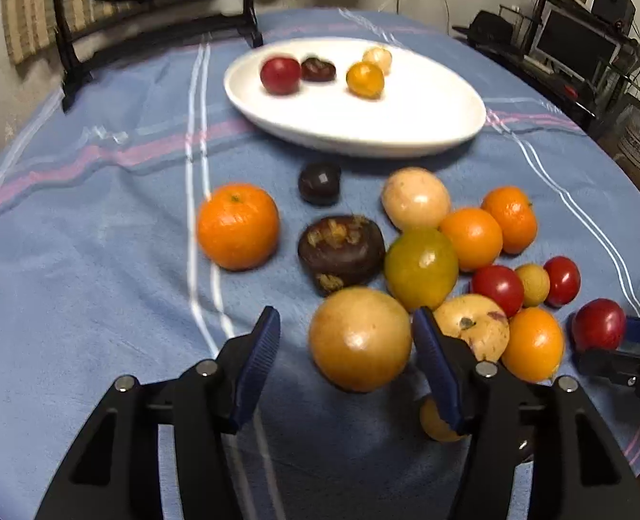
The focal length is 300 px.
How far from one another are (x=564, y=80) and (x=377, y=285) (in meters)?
1.288

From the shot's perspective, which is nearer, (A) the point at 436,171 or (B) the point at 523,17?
(A) the point at 436,171

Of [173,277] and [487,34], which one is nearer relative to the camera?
[173,277]

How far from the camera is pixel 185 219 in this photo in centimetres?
18.0

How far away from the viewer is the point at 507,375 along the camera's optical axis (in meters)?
0.068

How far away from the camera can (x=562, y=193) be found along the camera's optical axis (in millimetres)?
208

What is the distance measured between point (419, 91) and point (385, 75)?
5.0cm

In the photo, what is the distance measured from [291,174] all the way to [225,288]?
98mm

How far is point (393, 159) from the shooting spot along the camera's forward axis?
21.6 cm

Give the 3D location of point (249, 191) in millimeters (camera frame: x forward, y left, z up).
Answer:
(149, 37, 35)

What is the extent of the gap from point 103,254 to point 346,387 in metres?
0.165

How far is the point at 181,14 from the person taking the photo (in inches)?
27.78

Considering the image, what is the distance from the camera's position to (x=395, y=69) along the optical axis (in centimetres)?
30.7

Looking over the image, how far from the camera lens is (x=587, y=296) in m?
0.149

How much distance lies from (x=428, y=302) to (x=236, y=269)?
0.328 ft

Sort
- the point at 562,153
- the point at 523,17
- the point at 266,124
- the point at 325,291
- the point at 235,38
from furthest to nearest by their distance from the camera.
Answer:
the point at 523,17 > the point at 235,38 > the point at 562,153 > the point at 266,124 > the point at 325,291

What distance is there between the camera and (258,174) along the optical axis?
0.671ft

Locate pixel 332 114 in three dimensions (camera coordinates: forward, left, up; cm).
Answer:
(24.4, -1.0, 13.1)

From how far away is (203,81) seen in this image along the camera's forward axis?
29.3 centimetres

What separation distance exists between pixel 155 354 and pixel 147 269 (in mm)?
49

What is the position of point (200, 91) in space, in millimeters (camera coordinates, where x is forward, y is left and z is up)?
(276, 140, 186)

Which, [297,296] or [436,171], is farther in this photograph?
[436,171]

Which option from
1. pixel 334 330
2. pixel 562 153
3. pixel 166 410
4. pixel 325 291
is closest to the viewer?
pixel 166 410
